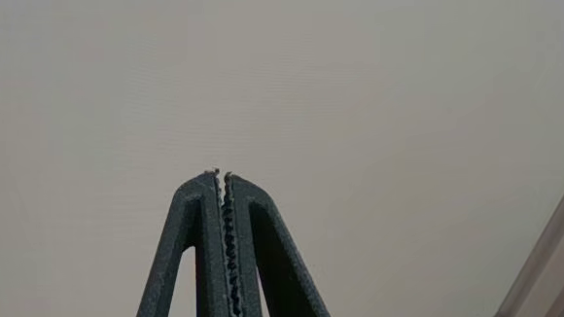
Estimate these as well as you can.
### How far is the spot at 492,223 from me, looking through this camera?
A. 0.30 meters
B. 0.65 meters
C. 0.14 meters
B

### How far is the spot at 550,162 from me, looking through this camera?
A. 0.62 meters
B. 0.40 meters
A

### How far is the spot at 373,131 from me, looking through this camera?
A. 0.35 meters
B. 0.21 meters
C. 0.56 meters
C

